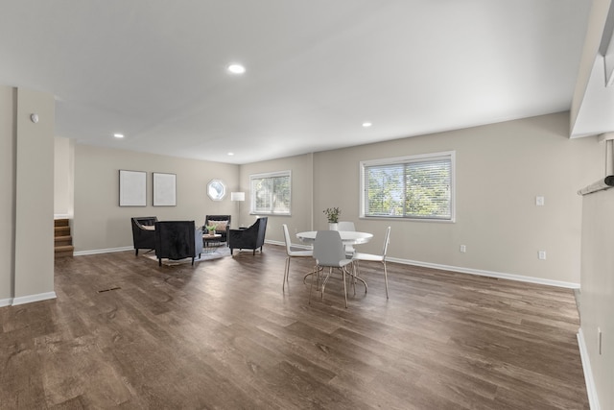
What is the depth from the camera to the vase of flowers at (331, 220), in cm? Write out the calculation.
Edges: (332, 207), (332, 230)
Real span parallel to the image plane ≈ 37.2 cm
Span in the image = 230 − 207 = 23 px
Focal length ≈ 280 px
Depth = focal length × real span ÷ span in the image = 280 × 37.2 ÷ 23 = 452.9 cm
